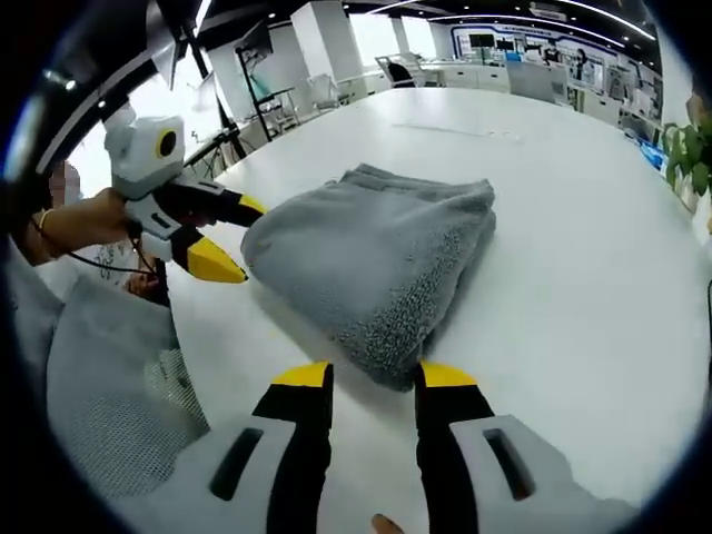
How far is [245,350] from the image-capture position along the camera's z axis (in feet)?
0.595

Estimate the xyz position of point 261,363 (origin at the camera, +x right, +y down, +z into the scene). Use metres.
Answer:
(-0.090, 0.088, 0.170)

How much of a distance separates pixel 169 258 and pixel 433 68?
3.256 m

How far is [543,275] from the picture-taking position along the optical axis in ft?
0.526

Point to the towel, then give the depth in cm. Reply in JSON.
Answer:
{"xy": [378, 250], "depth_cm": 14.9}

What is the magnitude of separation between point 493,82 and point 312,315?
2.746 metres

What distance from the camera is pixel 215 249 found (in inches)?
5.81

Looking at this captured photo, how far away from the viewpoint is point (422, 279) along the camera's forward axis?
12.3cm

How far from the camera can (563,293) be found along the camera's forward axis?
0.144m

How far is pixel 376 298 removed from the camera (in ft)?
0.405

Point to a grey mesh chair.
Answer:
[111,389]

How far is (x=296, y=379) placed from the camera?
0.084 metres

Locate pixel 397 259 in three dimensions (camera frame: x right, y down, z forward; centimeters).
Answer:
(1.7, 0.0, 13.6)

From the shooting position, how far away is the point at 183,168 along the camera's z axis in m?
0.175

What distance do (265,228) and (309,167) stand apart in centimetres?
26.3

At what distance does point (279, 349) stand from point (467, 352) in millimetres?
146

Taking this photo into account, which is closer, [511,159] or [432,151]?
[511,159]

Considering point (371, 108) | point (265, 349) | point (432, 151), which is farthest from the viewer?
point (371, 108)

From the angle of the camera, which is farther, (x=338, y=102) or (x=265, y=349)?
(x=338, y=102)
